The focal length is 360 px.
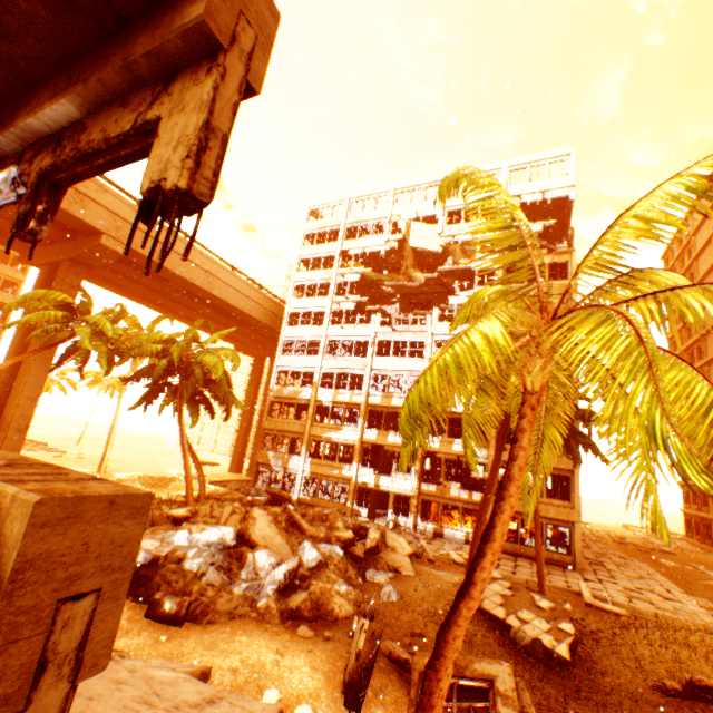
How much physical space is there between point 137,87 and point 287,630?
10.8 metres

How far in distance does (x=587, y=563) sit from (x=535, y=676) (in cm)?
1792

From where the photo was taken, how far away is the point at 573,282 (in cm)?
500

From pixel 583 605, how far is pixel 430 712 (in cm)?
1454

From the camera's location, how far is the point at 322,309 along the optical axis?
3431 centimetres

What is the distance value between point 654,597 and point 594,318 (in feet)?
72.6

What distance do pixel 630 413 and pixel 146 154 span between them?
4.07 metres

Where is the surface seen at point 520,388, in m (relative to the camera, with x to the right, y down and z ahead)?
(2.29, 0.44, 4.96)

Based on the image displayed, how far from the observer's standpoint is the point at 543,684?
9.15 metres

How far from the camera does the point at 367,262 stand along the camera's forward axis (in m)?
37.6

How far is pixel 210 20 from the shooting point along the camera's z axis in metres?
1.86

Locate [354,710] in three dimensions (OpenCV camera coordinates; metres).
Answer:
(-0.03, 6.26, 6.30)

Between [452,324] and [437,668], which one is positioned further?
[452,324]

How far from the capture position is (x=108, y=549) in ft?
4.76

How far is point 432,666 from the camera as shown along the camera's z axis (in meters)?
5.21

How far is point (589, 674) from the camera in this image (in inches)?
383

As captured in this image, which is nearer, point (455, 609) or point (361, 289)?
point (455, 609)

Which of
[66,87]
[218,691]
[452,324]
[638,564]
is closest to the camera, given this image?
[66,87]

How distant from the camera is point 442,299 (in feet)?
119

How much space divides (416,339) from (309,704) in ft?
82.0

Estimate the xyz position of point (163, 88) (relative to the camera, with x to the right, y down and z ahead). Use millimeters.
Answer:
(-1160, -1607, 2139)

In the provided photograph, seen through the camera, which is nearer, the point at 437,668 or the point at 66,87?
the point at 66,87

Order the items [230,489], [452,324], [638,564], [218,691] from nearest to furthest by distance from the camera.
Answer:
[218,691]
[452,324]
[638,564]
[230,489]
